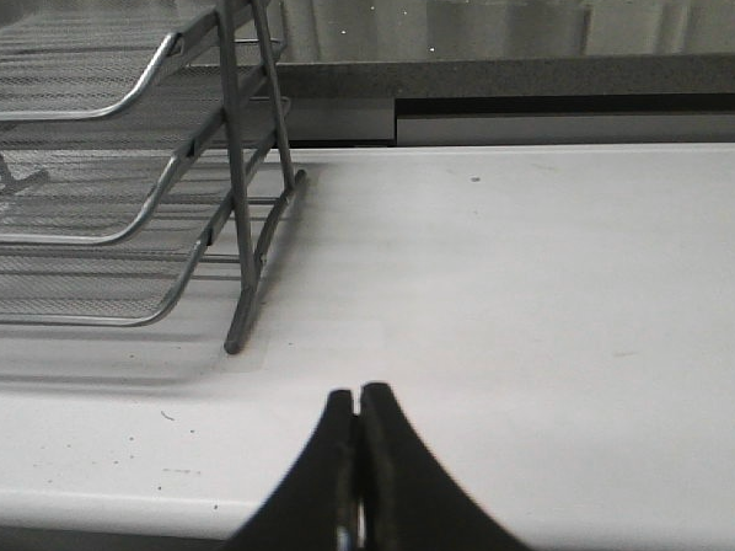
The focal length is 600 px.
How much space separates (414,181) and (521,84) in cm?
15.6

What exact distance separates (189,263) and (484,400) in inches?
7.51

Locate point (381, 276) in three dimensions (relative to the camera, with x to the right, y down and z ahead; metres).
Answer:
(0.011, 0.000, 0.465)

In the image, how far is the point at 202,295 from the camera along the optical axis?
446 mm

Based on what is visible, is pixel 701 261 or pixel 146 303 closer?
pixel 146 303

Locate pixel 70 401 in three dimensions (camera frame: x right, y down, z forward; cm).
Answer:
(-17.6, 7.5, 35.9)

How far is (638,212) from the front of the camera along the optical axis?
0.542 metres

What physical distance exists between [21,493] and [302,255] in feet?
0.845

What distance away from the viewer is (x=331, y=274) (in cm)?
46.8

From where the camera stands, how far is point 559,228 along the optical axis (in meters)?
0.520

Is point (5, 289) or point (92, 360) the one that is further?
point (5, 289)

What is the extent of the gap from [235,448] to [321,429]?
0.818 feet

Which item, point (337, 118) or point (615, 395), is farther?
point (337, 118)

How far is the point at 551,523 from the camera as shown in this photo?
28.6 centimetres

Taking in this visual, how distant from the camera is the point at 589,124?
2.185 feet

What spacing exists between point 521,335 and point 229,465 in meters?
0.201

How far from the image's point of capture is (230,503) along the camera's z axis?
0.298 m

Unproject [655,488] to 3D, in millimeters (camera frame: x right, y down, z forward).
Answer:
(139, 103, 299)

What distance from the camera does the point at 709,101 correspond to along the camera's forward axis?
2.112 ft

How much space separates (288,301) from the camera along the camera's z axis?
1.440ft

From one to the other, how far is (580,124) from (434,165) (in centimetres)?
17.0

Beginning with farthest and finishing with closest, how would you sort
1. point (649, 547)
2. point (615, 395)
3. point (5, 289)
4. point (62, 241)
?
point (5, 289) → point (615, 395) → point (62, 241) → point (649, 547)

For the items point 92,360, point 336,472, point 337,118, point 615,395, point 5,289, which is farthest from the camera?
point 337,118
